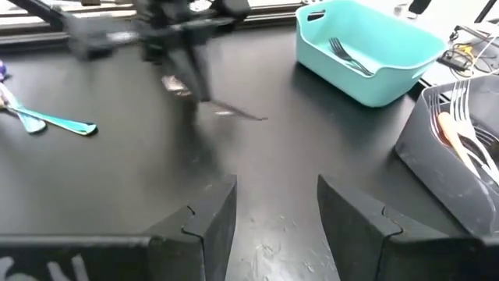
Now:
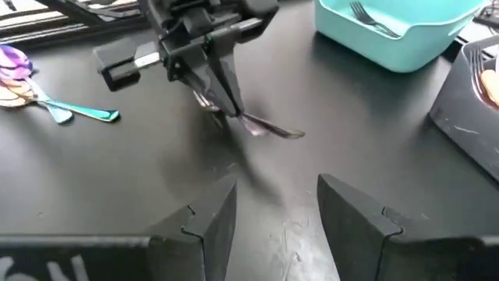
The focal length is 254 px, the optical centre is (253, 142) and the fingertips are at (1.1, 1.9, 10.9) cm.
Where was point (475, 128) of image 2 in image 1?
[432, 163]
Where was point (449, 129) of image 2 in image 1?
[411, 163]
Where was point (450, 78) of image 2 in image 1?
[413, 115]
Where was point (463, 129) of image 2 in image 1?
[423, 164]
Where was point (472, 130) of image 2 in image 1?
[430, 165]
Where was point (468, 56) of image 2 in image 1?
[427, 100]
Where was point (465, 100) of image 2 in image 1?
[424, 137]
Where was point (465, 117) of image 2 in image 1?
[424, 152]
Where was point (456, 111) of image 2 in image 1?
[417, 146]
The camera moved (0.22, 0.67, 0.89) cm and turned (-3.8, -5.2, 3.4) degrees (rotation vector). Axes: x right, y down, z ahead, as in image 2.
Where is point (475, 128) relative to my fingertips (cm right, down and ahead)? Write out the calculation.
In image 1: (432, 163)
Lens distortion: small
With the camera's turn undone = (432, 163) rotated by (3.8, 5.2, -3.4) degrees = (469, 135)
Disparity in y = 135 − 128 = 7 px, too small to triangulate
Depth ≈ 24.7 cm
Right of the camera ≈ 21.8 cm
Down from the camera ≈ -1.4 cm
Offset = (right, down, depth) − fingertips = (21.8, -1.4, 24.7) − (1.1, 1.9, 10.9) = (20.7, -3.3, 13.8) cm
Between the fingers? no
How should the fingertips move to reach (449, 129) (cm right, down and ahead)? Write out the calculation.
In image 1: (411, 163)
Lens distortion: small
With the camera's turn undone = (411, 163) rotated by (3.8, 5.2, -3.4) degrees = (445, 136)
Disparity in y = 136 − 129 = 7 px, too small to triangulate
Depth ≈ 27.5 cm
Right of the camera ≈ 21.5 cm
Down from the camera ≈ -1.4 cm
Offset = (right, down, depth) − fingertips = (21.5, -1.4, 27.5) − (1.1, 1.9, 10.9) = (20.4, -3.3, 16.6) cm
Between the fingers? no
